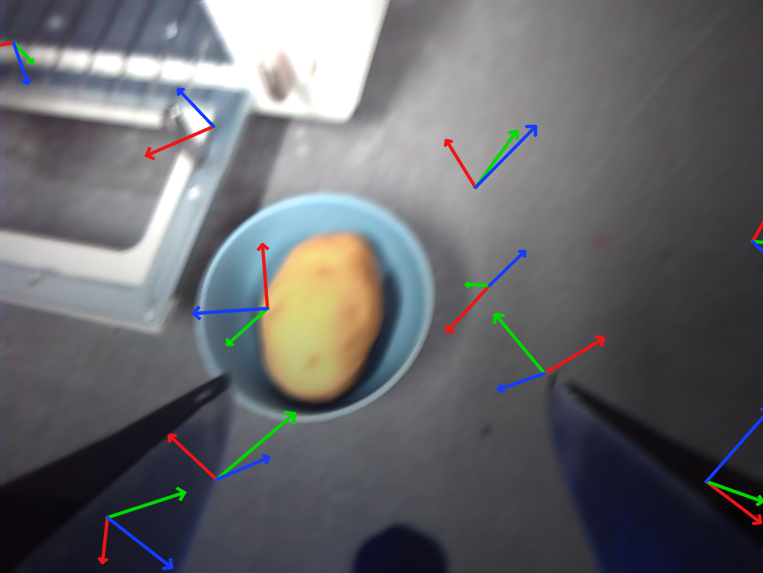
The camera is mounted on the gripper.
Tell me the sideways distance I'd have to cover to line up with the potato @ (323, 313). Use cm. 3.3 cm left
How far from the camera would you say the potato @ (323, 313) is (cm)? Roughly 26.7 cm
